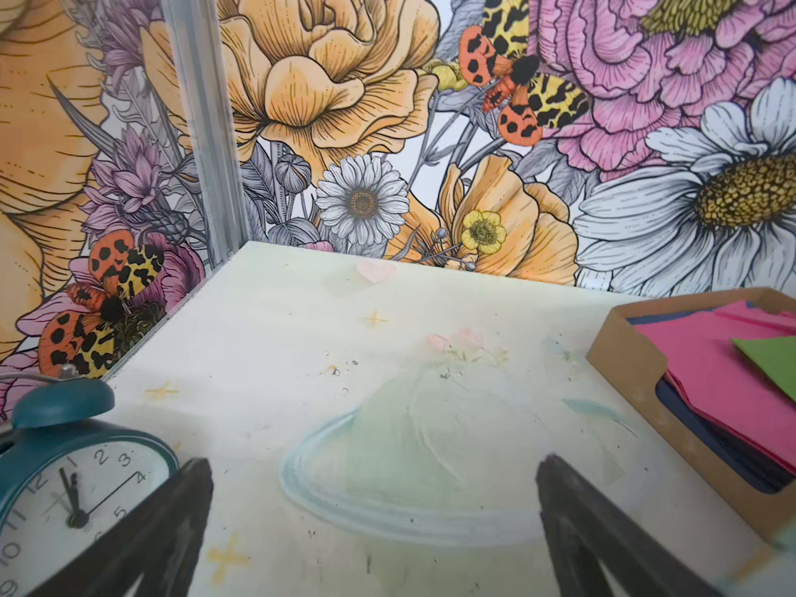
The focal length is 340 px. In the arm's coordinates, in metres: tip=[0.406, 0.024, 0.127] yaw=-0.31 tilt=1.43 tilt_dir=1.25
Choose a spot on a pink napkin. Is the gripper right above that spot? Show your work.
Pink napkin: pixel (748, 382)
Where the gripper would land: below the image
Gap right in the image ~ 0.291 m
Gap up in the image ~ 0.122 m
Image right, in the arm's axes = (cos(yaw), sin(yaw)) = (cos(-0.31), sin(-0.31)) = (0.952, -0.305)
Image up, in the arm's axes = (-sin(yaw), cos(yaw)) = (0.305, 0.952)
Move = gap right * image right + gap up * image up = 0.291 * (0.952, -0.305) + 0.122 * (0.305, 0.952) = (0.314, 0.027) m
Goal = tip + move = (0.406, 0.024) + (0.314, 0.027) = (0.720, 0.051) m
Length of the move = sqrt(0.314**2 + 0.027**2) = 0.315 m
Lined up (within 0.02 m)? 0.315 >= 0.02, so no
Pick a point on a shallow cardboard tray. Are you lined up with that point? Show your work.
Shallow cardboard tray: pixel (634, 372)
Where the gripper would land: below the image
Gap right in the image ~ 0.226 m
Gap up in the image ~ 0.145 m
Image right, in the arm's axes = (cos(yaw), sin(yaw)) = (cos(-0.31), sin(-0.31)) = (0.952, -0.305)
Image up, in the arm's axes = (-sin(yaw), cos(yaw)) = (0.305, 0.952)
Move = gap right * image right + gap up * image up = 0.226 * (0.952, -0.305) + 0.145 * (0.305, 0.952) = (0.259, 0.069) m
Goal = tip + move = (0.406, 0.024) + (0.259, 0.069) = (0.665, 0.093) m
Length of the move = sqrt(0.259**2 + 0.069**2) = 0.268 m
Lined up (within 0.02 m)? 0.268 >= 0.02, so no
